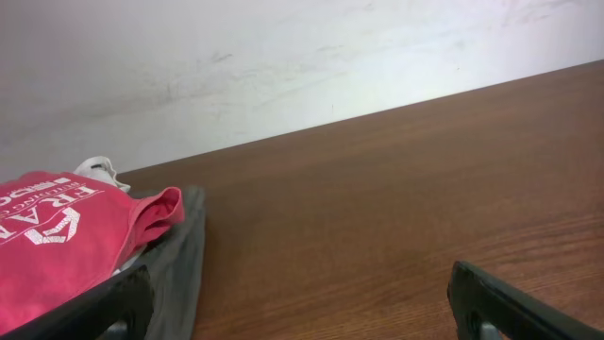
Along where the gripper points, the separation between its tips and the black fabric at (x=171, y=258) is 17.1 centimeters.
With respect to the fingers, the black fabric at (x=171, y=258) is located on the left.
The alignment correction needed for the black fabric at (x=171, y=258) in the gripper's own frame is 13.5 centimeters left and 14.6 centimeters down.
